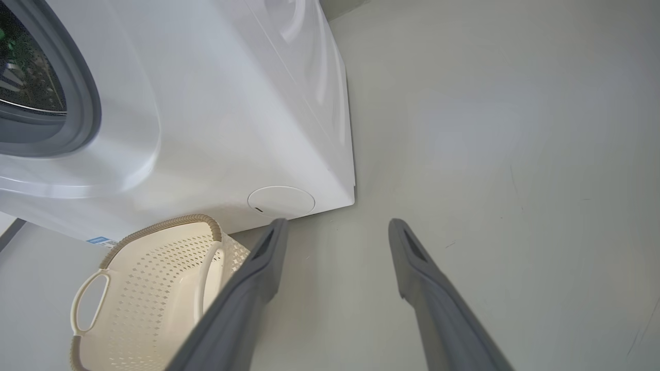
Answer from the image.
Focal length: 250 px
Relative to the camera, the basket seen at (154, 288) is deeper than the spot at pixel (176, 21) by 306 millimetres.
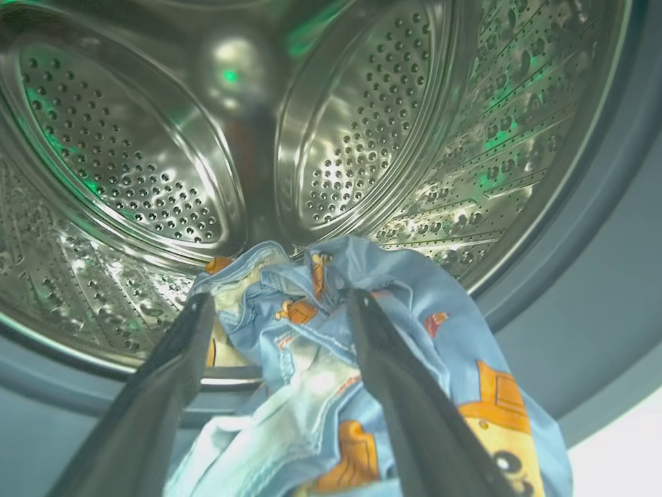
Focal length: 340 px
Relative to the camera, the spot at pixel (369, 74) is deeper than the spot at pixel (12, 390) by 255 millimetres.
